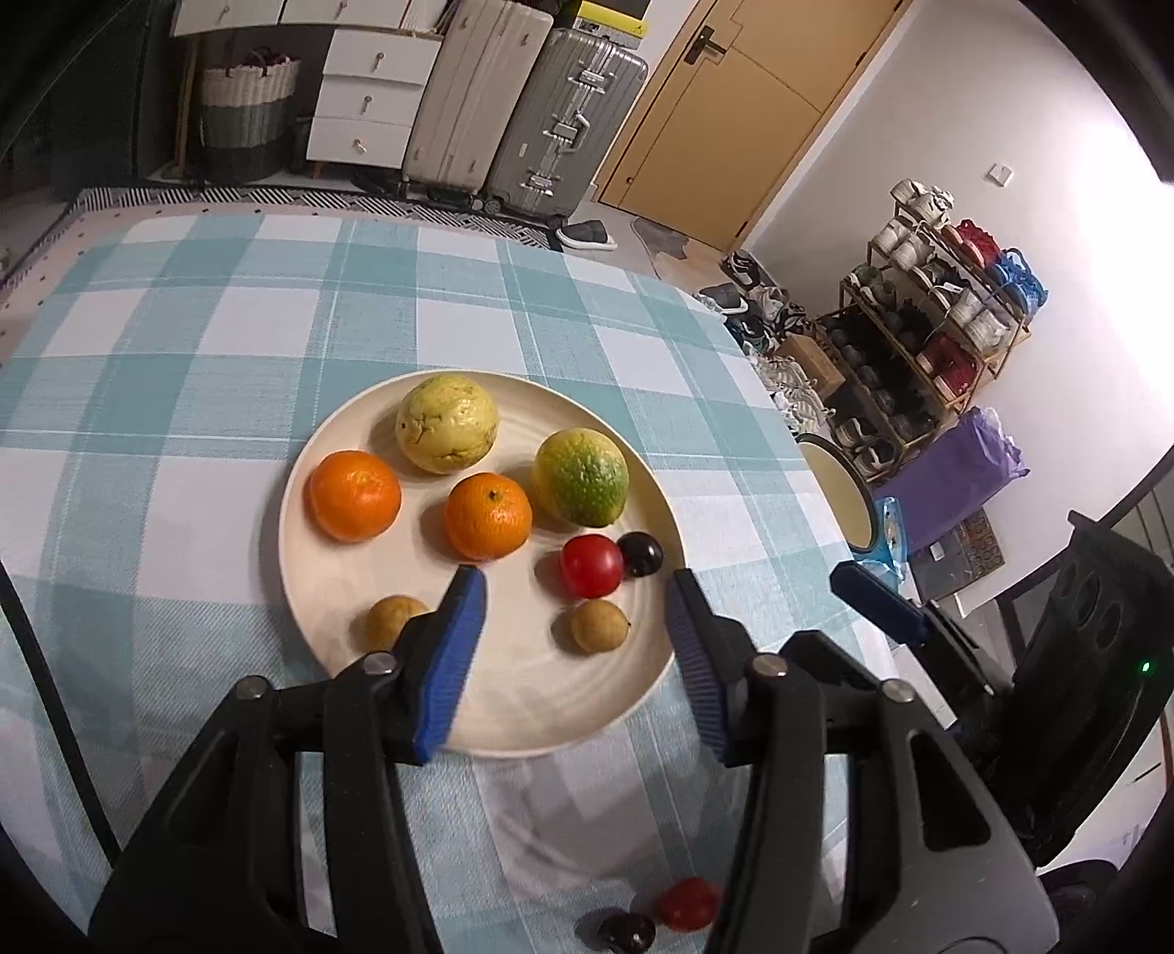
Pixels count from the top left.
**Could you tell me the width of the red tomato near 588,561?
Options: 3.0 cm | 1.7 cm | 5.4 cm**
3.0 cm

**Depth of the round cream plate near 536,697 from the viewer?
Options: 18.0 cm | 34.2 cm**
18.0 cm

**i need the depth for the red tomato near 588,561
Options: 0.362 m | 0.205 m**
0.205 m

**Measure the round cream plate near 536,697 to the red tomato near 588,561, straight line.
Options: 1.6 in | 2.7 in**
2.7 in

